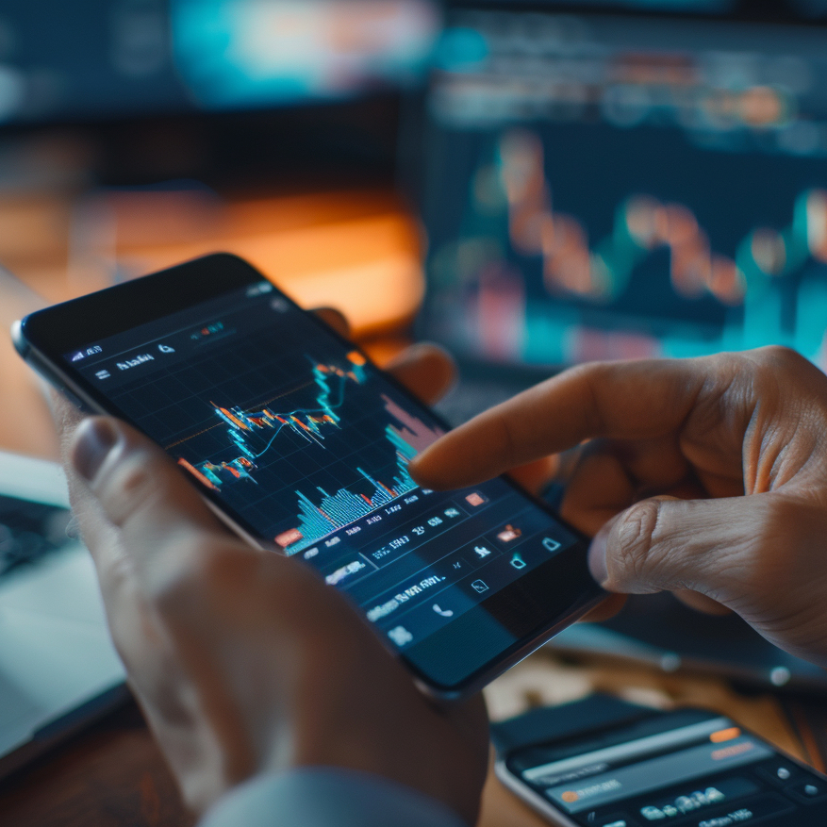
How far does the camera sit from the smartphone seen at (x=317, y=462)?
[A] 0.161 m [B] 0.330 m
B

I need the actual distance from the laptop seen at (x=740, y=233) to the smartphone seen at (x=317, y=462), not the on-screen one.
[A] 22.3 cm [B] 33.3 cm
A

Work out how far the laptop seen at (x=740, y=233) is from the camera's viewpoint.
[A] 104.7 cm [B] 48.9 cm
B

